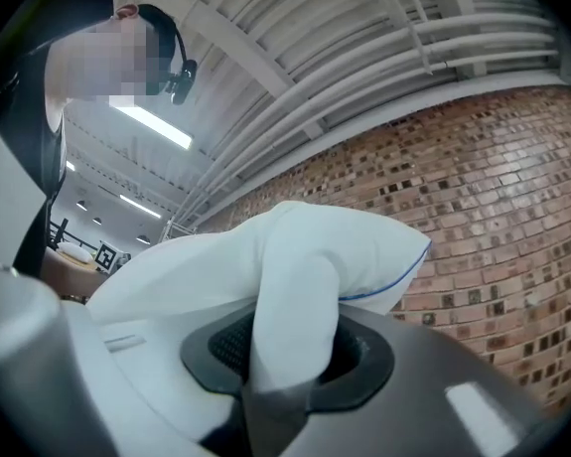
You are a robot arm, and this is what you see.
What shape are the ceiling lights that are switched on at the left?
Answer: They're long, thin rectangles.
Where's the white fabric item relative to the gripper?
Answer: It's between the gripper's dark-padded jaws, bulging up above them.
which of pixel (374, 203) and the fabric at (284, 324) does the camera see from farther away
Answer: pixel (374, 203)
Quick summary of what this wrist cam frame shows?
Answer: A gripper is holding a white, pillow-like fabric item with blue edging in a room with a brick wall, while a person wearing a headset stands at the left.
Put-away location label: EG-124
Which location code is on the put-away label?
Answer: EG-124
